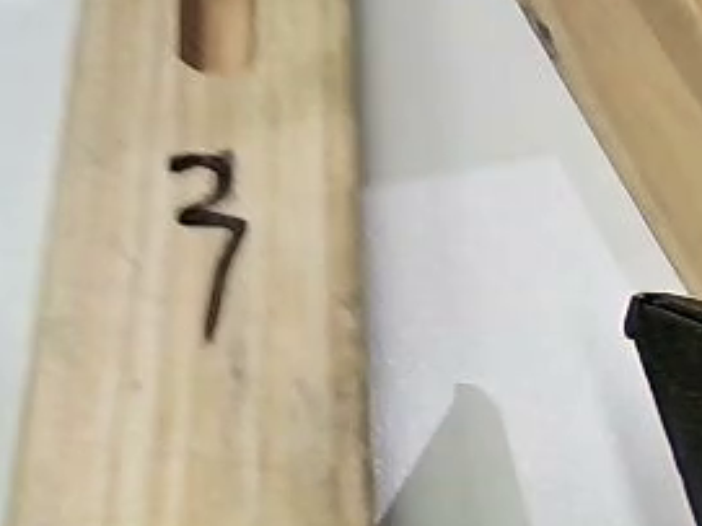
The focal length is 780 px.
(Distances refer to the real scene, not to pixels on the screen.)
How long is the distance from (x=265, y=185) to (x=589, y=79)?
91mm

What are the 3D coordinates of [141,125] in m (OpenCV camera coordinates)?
(-0.026, -0.017, 0.095)

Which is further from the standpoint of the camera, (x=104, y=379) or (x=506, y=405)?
(x=506, y=405)

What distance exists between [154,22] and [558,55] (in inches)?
3.75

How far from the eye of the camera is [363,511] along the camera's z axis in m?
0.094

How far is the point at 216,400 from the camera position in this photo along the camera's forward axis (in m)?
0.084

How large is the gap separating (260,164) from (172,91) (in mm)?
16

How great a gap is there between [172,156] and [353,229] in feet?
0.079

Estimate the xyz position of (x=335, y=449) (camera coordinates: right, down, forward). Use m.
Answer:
(-0.002, 0.022, 0.095)

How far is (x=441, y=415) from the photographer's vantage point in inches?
4.90

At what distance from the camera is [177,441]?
0.269 ft

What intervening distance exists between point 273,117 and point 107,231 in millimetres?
26

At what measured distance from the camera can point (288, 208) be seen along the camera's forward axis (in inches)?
3.69

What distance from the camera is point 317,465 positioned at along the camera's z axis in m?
0.094

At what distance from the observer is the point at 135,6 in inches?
4.03

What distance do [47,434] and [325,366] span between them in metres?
0.033

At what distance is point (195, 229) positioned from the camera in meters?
0.089

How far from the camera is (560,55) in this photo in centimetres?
16.4

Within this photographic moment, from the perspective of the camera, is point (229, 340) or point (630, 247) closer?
point (229, 340)

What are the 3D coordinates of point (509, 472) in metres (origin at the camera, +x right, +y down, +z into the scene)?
(0.024, 0.032, 0.123)

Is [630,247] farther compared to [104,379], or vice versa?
[630,247]
